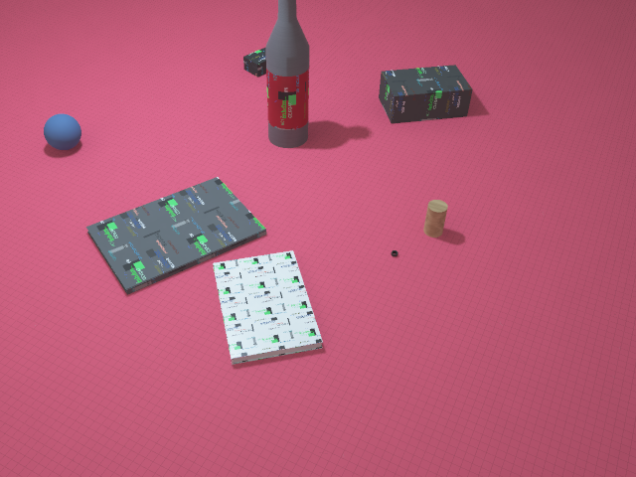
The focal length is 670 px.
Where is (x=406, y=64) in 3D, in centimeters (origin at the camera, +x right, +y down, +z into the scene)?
(19.7, -38.8, 150.0)

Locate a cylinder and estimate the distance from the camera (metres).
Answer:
(435, 218), 1.056 metres

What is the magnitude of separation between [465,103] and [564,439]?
71.2 centimetres

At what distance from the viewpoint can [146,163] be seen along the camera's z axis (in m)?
1.212

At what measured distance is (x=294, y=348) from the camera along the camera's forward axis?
90.3 cm

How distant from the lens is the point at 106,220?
3.540ft

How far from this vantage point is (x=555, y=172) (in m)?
1.218

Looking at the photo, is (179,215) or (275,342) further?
(179,215)

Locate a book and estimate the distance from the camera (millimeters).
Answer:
(174, 234), 1058 millimeters

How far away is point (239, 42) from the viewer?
5.131ft

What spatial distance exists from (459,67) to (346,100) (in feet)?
0.962

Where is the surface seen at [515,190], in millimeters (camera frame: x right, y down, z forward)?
(341, -84, 1178)

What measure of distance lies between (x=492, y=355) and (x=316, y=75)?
2.572 ft

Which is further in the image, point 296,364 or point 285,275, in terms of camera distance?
point 285,275

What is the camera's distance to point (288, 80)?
3.804 feet

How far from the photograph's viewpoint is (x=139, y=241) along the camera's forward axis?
3.422ft

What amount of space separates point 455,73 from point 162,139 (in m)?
0.593

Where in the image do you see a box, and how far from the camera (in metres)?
(424, 93), 1.290 metres

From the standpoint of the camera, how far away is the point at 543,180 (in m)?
1.200
